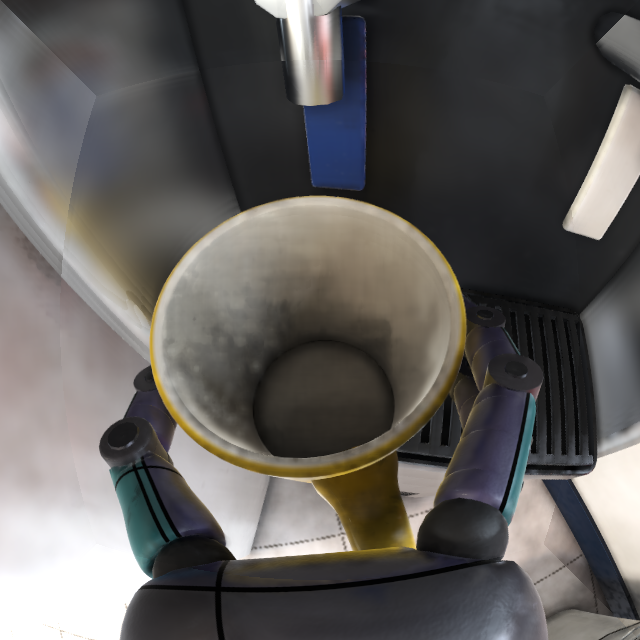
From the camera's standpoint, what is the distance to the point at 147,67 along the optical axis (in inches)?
3.45

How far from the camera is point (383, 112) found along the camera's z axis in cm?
12.4

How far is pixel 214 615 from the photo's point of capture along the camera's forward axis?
2.3 cm

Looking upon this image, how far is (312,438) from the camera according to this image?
14.6 cm

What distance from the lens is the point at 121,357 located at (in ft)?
0.772

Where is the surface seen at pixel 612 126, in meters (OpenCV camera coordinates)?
(0.100, -0.066, 0.067)

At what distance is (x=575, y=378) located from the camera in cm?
16.6

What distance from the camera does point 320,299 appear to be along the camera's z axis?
14.0 cm

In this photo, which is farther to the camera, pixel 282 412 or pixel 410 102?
pixel 282 412

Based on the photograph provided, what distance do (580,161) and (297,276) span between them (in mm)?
145

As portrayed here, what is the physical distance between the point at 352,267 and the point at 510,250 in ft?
0.383

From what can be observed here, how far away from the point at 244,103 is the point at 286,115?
0.85 inches

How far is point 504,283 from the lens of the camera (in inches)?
7.71

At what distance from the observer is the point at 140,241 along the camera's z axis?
115mm

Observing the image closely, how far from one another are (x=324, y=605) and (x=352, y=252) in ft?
0.334

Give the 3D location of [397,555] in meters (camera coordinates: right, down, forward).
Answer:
(0.009, 0.027, 0.030)

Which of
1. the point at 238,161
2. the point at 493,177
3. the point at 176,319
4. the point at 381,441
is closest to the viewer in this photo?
the point at 381,441

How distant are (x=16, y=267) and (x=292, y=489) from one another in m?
0.769

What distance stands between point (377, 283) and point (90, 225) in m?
0.102

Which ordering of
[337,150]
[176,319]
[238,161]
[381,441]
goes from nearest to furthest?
[381,441] → [176,319] → [337,150] → [238,161]

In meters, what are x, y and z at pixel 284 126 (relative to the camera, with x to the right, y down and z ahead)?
(-0.017, -0.094, 0.141)

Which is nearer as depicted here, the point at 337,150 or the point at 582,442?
the point at 337,150
